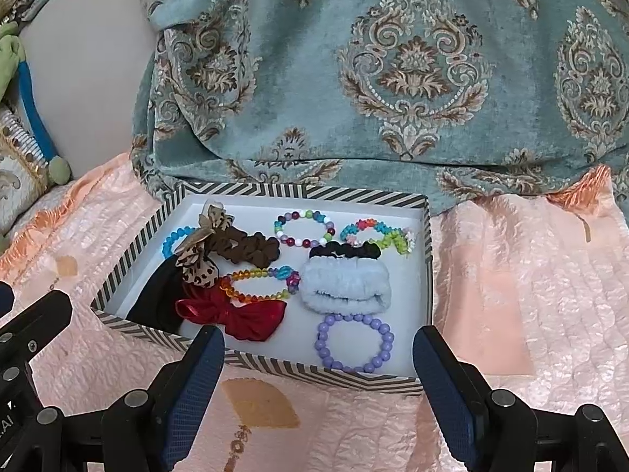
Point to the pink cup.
I don't see a pink cup.
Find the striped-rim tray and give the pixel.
<257, 362>
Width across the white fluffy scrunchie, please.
About 2.1 inches.
